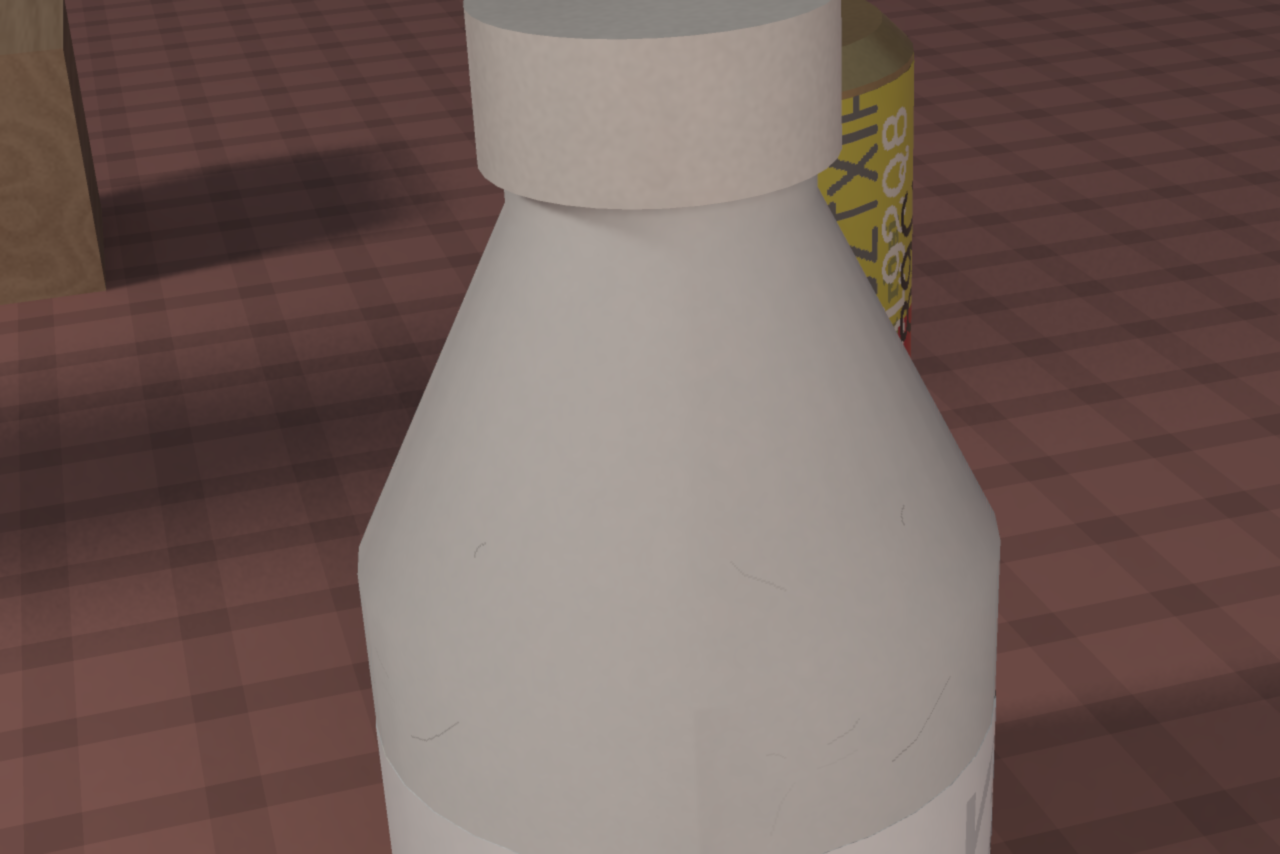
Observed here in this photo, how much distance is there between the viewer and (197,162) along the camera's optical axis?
661 millimetres

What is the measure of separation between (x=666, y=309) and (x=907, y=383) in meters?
0.025

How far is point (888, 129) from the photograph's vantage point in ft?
0.795

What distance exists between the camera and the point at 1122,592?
1.236 ft

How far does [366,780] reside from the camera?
0.333 meters

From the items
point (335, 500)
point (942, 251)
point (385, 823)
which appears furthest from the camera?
point (942, 251)

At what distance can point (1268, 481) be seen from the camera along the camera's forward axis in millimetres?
415

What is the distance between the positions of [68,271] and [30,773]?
0.787 ft

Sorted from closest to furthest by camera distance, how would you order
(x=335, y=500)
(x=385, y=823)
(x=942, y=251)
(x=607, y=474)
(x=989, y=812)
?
(x=607, y=474) → (x=989, y=812) → (x=385, y=823) → (x=335, y=500) → (x=942, y=251)

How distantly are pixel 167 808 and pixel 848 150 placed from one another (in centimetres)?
17.0

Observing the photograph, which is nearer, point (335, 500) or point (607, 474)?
point (607, 474)

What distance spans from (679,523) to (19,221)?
0.432 metres

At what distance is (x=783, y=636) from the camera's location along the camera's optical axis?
0.151 metres

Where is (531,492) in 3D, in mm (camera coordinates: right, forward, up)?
(-9, 153, -5)

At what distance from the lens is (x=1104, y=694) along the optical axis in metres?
0.346

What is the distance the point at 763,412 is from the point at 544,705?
29 mm

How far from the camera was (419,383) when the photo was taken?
484mm

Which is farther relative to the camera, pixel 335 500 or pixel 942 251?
pixel 942 251

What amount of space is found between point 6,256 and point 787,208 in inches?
17.06

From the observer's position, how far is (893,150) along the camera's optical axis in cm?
24.5

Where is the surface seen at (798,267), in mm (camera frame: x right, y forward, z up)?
(13, 154, 13)

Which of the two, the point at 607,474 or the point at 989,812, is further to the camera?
the point at 989,812

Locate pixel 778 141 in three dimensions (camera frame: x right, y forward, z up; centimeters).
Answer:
(1.1, 14.8, 2.2)
